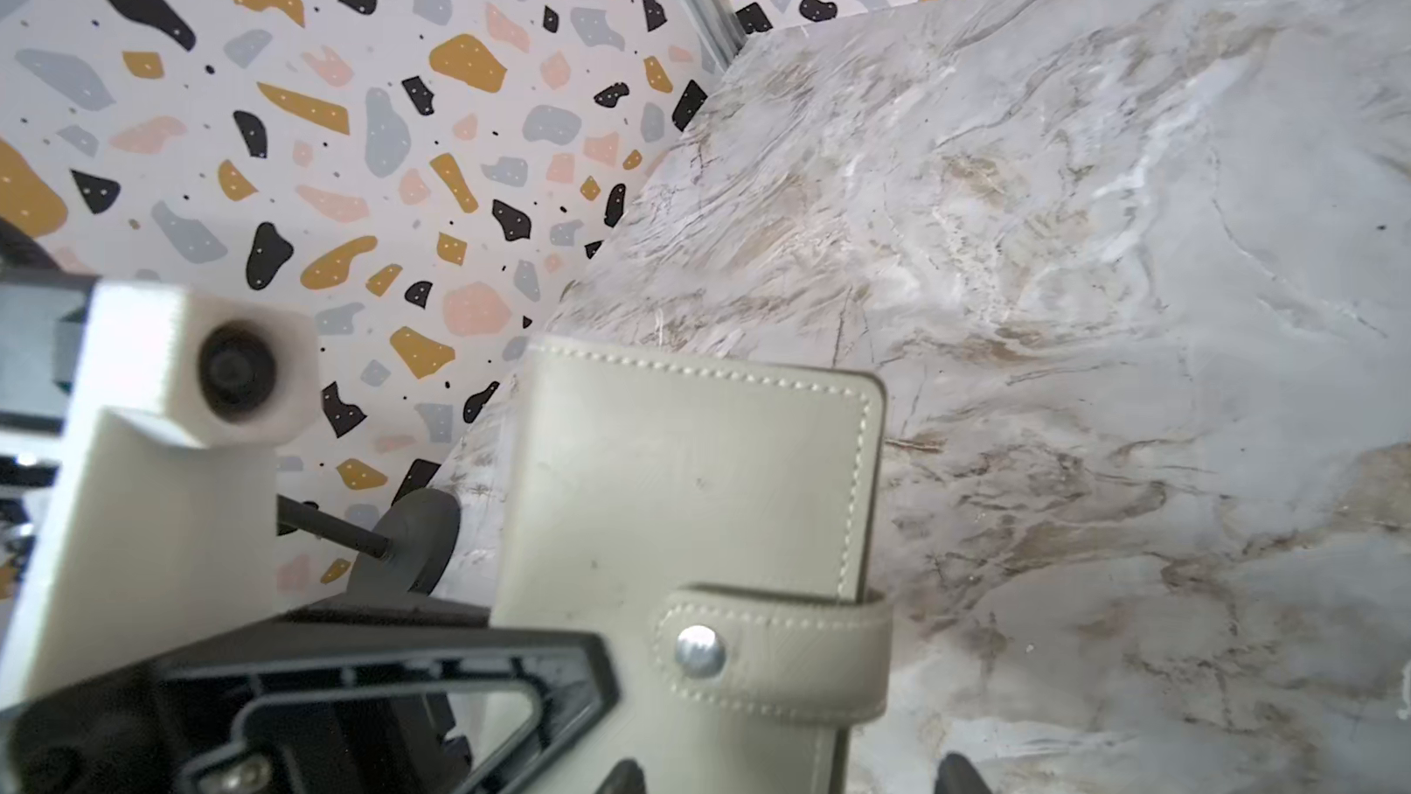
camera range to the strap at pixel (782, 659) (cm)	11.3
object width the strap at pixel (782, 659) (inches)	0.8
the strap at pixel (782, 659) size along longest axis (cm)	4.7
